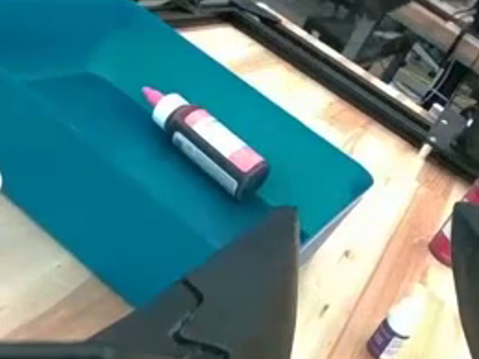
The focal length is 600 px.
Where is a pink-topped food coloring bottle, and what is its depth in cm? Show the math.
Pixel: (208, 143)
Endpoints: (186, 156), (217, 120)
Size in pixels = √((217 - 186)² + (156 - 120)²) = 48 px
Physical size ≈ 3.5 cm
Depth = focal length · physical size / size in pixels = 600 · 3.5 / 48 = 43.8 cm
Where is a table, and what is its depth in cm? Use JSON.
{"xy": [350, 258], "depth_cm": 45.9}
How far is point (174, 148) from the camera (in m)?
0.455
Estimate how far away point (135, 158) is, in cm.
42.2
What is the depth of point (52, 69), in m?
0.453
